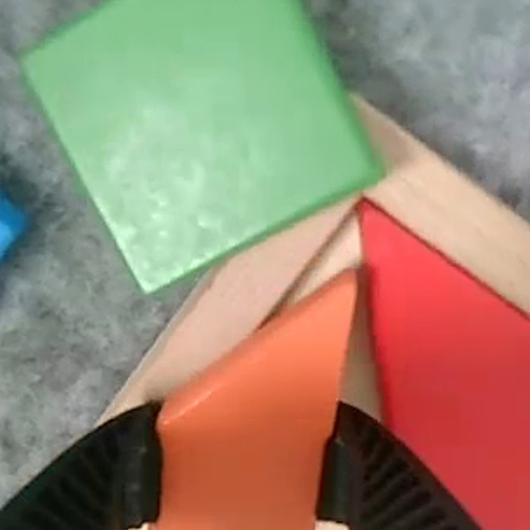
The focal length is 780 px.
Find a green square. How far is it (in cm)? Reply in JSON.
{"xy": [200, 108], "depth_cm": 9.8}
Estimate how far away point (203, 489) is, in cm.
11.9
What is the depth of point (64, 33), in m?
0.10
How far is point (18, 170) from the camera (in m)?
0.12
